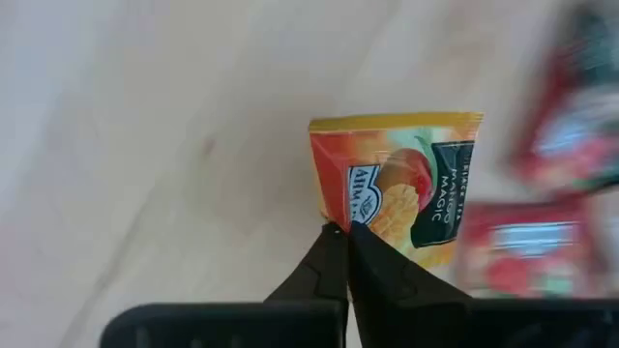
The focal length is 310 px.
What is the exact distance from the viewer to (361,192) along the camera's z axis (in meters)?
0.105

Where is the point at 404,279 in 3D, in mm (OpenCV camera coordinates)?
(19, 21, 65)

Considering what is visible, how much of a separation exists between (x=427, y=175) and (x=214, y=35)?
0.100m

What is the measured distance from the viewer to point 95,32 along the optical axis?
0.120 meters

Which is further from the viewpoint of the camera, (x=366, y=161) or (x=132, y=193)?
(x=132, y=193)

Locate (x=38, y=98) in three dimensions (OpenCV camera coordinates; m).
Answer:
(-0.107, -0.031, 0.121)

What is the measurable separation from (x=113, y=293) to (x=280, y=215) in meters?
0.078

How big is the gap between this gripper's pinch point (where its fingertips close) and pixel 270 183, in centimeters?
4.2

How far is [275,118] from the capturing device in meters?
0.132

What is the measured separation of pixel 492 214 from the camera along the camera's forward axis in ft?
0.468

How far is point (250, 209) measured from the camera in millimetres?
136

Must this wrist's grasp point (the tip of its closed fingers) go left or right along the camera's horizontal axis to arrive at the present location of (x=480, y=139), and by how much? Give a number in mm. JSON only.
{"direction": "right", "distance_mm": 67}

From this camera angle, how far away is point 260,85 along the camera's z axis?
130 mm

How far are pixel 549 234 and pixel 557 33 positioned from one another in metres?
0.092

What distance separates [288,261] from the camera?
0.140 metres

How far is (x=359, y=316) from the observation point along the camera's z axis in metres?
0.083

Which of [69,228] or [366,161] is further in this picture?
[69,228]

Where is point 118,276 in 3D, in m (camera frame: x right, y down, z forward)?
(-0.083, 0.042, 0.132)

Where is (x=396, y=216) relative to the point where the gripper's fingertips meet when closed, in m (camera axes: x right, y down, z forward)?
(0.020, -0.006, 0.002)

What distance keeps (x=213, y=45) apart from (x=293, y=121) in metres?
0.044

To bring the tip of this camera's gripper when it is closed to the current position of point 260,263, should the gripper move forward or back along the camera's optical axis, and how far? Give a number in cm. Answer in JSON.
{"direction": "forward", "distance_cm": 2.9}

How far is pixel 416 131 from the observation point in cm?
10.9

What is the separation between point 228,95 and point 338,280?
0.093 m

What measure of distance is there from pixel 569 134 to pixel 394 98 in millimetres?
82
